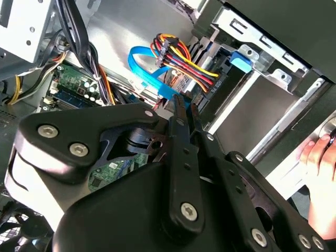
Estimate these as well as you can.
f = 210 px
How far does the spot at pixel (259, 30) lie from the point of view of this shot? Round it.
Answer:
Estimated at 14 cm.
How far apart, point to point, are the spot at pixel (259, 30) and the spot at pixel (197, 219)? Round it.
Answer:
Approximately 13 cm.
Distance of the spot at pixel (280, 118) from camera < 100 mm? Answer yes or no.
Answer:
No.
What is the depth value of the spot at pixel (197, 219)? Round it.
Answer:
6 cm.
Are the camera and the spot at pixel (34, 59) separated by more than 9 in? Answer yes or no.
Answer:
No.
